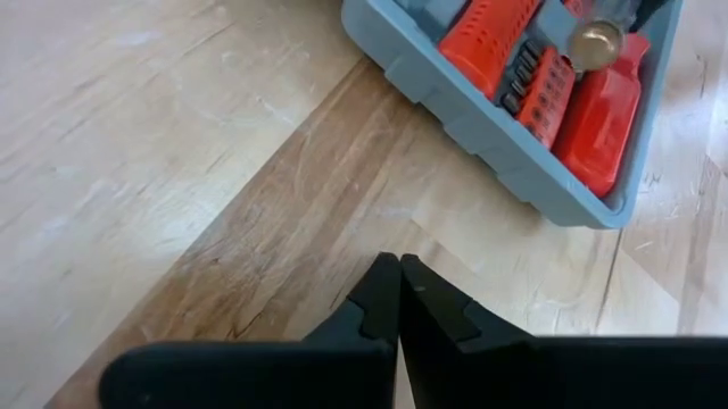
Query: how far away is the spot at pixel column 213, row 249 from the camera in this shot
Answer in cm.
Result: 9.1 cm.
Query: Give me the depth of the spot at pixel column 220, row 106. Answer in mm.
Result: 100 mm.
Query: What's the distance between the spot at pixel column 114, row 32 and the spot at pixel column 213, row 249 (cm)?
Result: 6.1 cm.
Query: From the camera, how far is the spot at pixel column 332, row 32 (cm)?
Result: 12.2 cm.
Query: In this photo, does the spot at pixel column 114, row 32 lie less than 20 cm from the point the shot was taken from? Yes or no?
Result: Yes.
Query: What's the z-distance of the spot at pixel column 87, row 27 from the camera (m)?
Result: 0.091 m.
